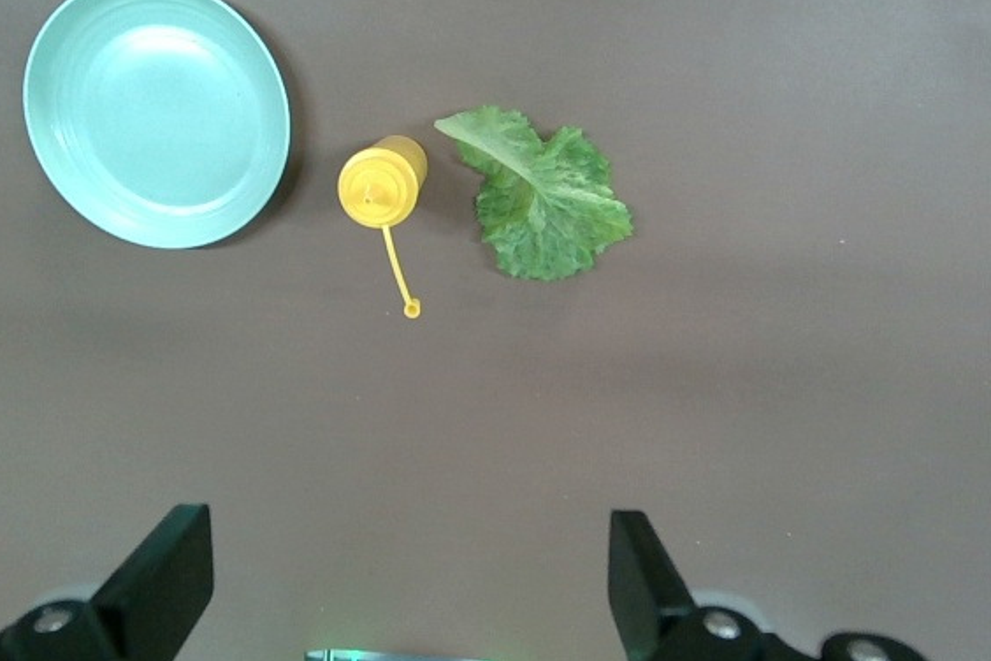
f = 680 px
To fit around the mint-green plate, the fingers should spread 7.8 inches.
